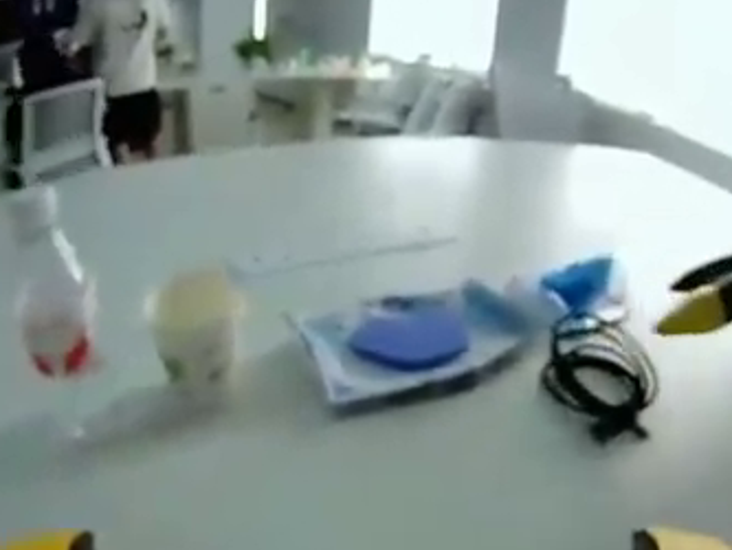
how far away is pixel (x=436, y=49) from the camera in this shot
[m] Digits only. 3.551
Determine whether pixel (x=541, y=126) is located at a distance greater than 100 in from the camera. No
